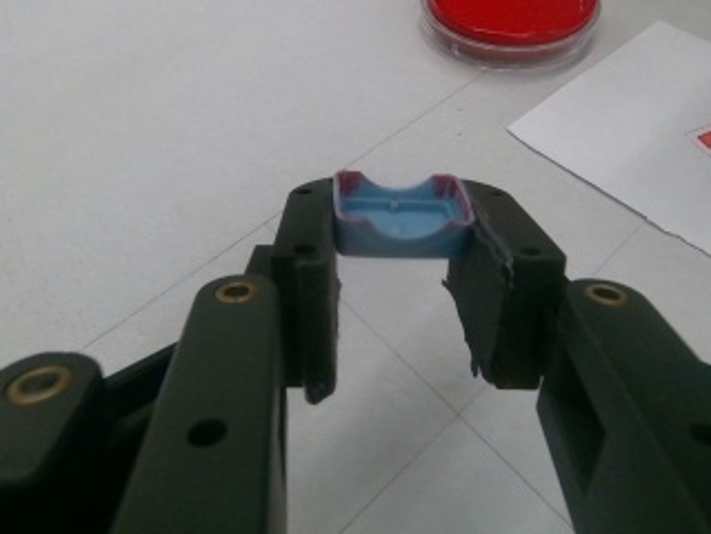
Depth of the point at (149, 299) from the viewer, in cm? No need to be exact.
16 cm
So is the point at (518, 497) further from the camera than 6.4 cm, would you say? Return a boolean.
True
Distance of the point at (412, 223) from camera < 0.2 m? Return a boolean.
True
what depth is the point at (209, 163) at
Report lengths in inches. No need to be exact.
8 in
